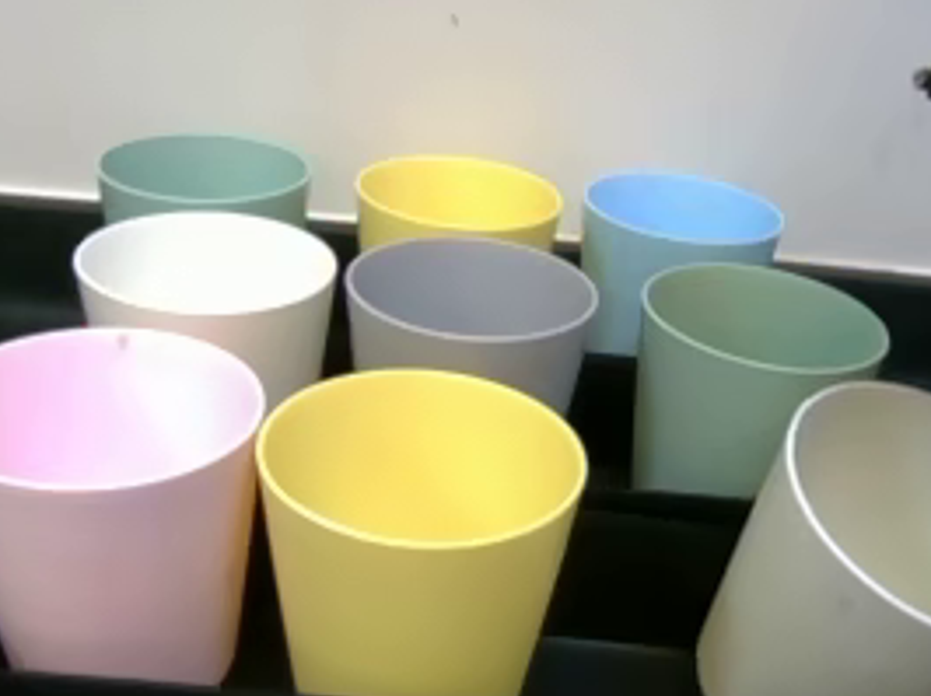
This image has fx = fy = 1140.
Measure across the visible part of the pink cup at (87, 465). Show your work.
Physical span ≈ 9.2 cm
Opposite edges: (70, 671), (99, 326)
Span in the image = √((99 − 70)² + (671 − 326)²) = 346 px
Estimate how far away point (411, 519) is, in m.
0.327
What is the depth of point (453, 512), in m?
0.325
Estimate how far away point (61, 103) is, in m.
0.481
